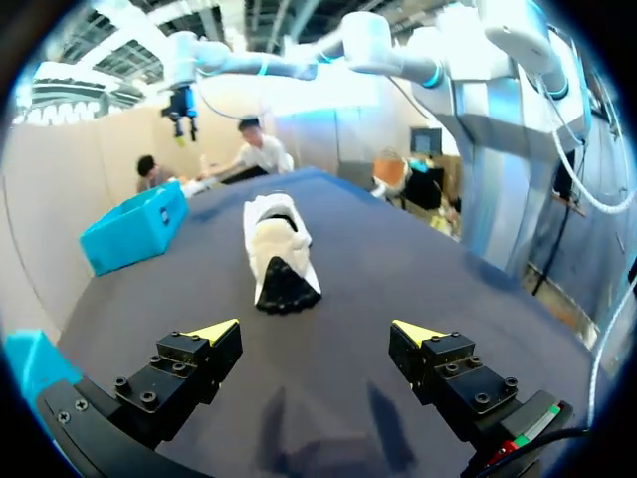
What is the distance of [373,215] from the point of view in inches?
20.23

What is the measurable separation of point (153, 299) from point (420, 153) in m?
2.923

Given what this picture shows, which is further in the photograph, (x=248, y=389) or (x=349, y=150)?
(x=349, y=150)

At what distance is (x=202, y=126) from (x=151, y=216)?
213.4cm

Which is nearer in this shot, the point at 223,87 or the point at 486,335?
the point at 486,335

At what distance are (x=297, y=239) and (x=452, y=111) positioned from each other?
608 millimetres

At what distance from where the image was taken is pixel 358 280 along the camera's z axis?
1.033 ft

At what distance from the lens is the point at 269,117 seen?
6.342 ft

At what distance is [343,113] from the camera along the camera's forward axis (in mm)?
2012

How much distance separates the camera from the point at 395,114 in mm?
2173

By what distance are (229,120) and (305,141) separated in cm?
91.9

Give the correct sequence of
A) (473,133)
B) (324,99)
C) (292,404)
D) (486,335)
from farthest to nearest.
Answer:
(324,99) > (473,133) > (486,335) > (292,404)

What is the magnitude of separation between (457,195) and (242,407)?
10.681 feet

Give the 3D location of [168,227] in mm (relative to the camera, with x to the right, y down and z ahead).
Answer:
(-445, -49, 518)

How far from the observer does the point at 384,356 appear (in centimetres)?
19.8

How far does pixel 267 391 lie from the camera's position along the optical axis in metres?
0.172

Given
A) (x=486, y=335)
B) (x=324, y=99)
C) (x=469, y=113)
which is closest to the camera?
(x=486, y=335)

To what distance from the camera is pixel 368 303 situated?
0.271 metres

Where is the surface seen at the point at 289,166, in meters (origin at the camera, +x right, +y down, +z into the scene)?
(-0.261, -0.727, 1.884)

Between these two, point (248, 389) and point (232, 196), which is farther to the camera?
point (232, 196)

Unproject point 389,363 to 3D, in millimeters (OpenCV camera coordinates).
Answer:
(77, 127, 188)

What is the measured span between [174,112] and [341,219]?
57.3 cm

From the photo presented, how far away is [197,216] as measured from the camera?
66.6 centimetres
